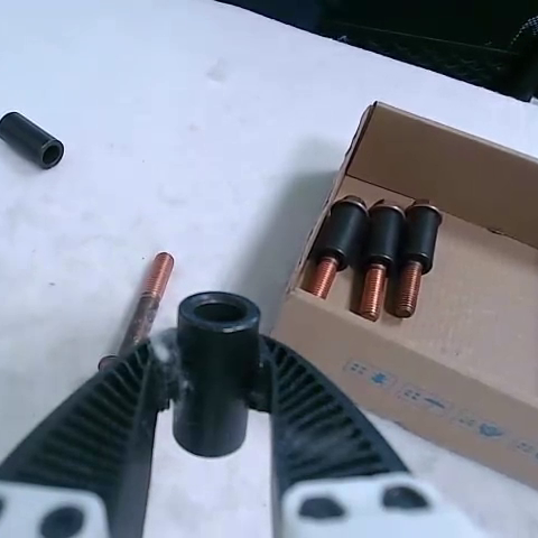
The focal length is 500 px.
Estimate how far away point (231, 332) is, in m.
0.117
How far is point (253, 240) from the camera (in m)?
0.255
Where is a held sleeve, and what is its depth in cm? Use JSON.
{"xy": [218, 335], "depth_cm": 11.6}
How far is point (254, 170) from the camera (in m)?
0.285
